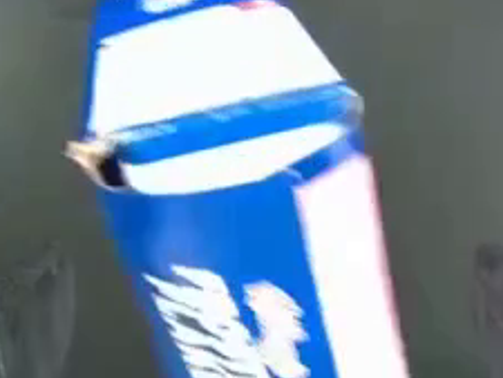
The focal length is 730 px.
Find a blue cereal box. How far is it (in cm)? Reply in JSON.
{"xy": [220, 153], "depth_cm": 9.7}
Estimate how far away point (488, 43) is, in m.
0.232
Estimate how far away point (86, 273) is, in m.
0.251
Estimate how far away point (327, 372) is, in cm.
11.1
